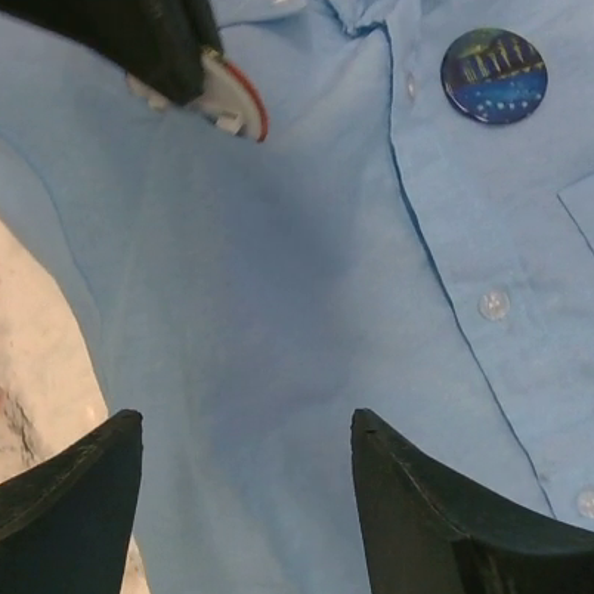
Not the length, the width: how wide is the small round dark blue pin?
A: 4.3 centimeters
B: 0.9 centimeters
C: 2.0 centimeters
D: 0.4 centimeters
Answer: A
